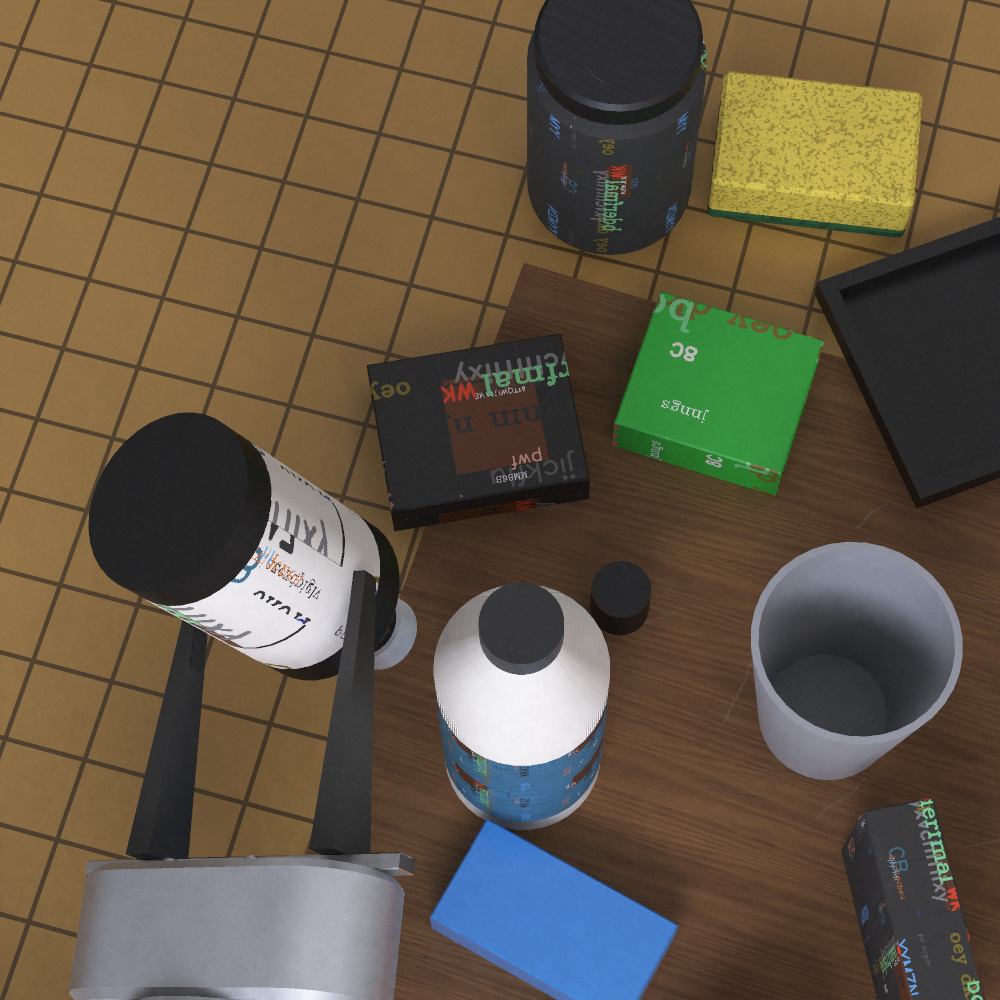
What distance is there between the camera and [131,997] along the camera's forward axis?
828 mm

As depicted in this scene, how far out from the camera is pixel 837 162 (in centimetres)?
106.4

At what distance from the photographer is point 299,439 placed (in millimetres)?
1056

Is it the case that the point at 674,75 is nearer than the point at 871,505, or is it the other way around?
the point at 674,75

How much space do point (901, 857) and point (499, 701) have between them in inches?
6.85

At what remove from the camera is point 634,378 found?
3.395 feet

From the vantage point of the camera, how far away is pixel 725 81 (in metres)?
1.08

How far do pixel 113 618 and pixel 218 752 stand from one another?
76mm

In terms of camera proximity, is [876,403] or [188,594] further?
[876,403]

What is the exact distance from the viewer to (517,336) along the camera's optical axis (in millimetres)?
1072

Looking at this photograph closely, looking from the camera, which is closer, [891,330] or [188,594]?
[188,594]

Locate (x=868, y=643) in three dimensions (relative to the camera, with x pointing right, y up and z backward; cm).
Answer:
(15.2, -5.9, -99.2)

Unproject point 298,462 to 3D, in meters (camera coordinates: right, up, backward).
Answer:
(-0.088, 0.016, -1.053)

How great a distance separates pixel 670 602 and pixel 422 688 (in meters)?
0.11

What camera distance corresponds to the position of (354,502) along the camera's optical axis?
1.05 meters

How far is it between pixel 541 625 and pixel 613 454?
0.742ft

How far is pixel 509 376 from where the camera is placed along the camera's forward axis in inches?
40.86
